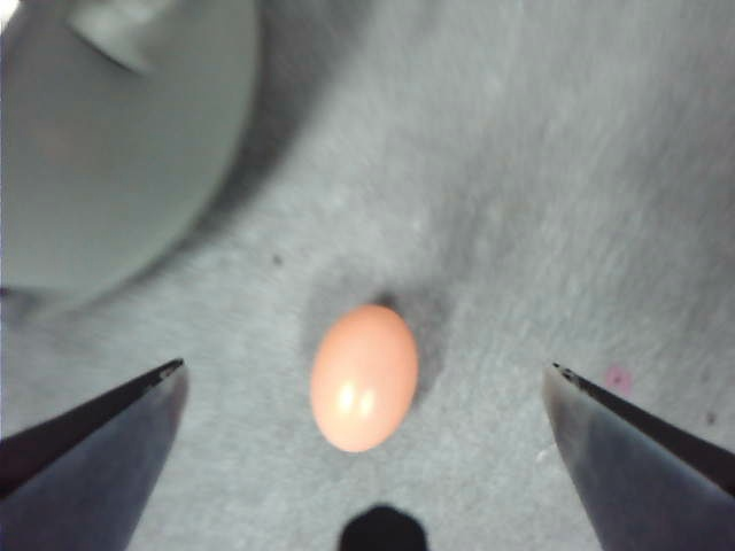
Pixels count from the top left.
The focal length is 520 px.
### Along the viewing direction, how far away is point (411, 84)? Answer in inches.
approximately 9.7 in

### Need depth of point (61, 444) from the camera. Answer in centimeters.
approximately 8.5 cm

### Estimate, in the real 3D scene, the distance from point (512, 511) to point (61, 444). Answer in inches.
approximately 7.3 in

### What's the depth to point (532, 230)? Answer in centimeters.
approximately 22.8 cm

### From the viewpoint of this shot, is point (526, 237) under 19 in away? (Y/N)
Y

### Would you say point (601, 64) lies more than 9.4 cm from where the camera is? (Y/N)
Y

